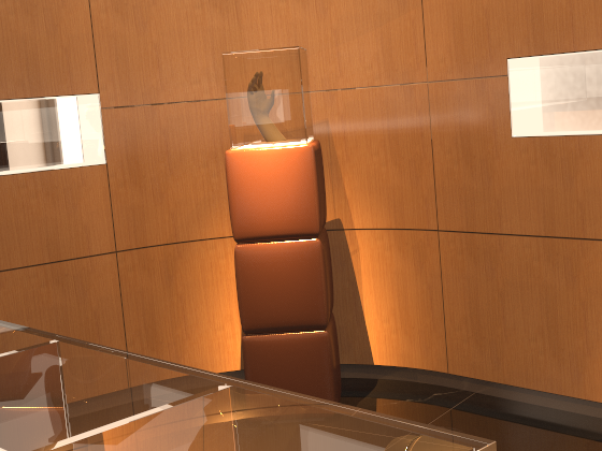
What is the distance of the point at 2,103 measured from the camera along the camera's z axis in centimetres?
522

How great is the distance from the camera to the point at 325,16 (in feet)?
18.2

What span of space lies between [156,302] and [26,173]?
108 centimetres

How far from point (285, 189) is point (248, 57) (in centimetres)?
70

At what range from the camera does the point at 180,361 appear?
230 inches

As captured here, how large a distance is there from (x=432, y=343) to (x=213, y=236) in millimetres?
1459

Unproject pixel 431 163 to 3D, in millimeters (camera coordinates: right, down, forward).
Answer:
(731, -346, 5294)

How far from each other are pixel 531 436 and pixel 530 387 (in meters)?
0.43

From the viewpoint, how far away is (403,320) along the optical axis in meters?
5.60

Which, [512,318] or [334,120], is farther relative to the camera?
[334,120]

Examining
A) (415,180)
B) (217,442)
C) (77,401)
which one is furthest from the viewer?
(415,180)

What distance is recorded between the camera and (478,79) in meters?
4.97

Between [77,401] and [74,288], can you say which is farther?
[74,288]

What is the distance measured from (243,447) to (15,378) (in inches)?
27.9

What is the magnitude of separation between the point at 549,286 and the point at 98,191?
101 inches

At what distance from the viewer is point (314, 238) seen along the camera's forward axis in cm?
496

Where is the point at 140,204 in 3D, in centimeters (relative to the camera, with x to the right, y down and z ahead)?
(-94, -12, 566)

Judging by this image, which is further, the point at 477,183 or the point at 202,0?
the point at 202,0

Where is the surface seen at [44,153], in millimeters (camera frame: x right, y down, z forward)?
(-1415, -403, 5357)

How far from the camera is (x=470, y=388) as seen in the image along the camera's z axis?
17.8ft

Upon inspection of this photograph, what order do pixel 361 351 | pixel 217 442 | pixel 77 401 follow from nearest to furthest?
pixel 217 442 → pixel 77 401 → pixel 361 351

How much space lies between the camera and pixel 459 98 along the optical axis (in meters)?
5.08

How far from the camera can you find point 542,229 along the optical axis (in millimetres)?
4821
